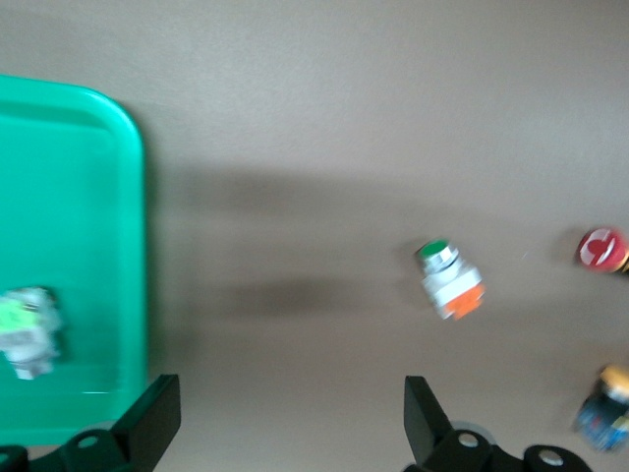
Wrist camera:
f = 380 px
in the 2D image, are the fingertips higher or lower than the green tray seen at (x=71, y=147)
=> The fingertips are lower in the 2D image.
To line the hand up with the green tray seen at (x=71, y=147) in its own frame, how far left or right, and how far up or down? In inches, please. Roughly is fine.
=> In gripper coordinates, pointing the fingers straight at the green tray seen at (x=71, y=147) calls for a shift of 6 in to the left and 5 in up.
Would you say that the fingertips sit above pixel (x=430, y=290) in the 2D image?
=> No.
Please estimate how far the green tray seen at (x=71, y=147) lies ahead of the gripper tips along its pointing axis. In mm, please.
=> Projected onto the approach axis, the distance from the fingertips to the green tray seen at (x=71, y=147) comes to 109 mm.
